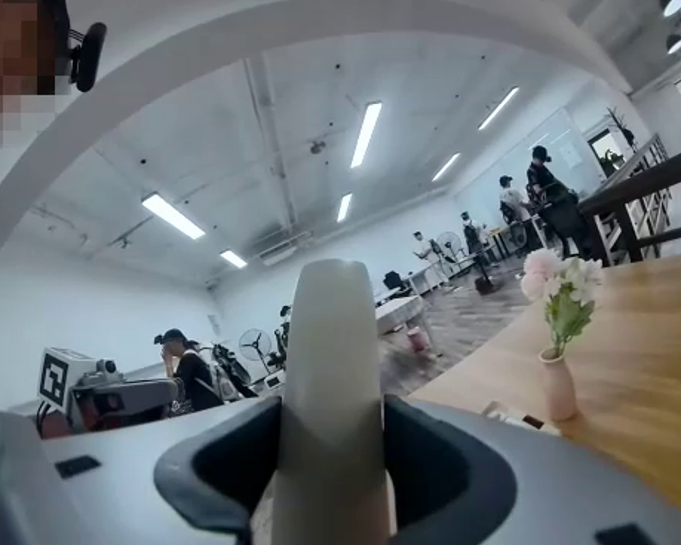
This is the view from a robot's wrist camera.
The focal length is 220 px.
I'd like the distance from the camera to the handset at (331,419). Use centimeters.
About 8 centimetres

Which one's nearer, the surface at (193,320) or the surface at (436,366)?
The surface at (436,366)

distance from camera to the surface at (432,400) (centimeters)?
About 55 centimetres

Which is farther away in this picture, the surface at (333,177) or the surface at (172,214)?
The surface at (333,177)

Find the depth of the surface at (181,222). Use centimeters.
About 237 centimetres

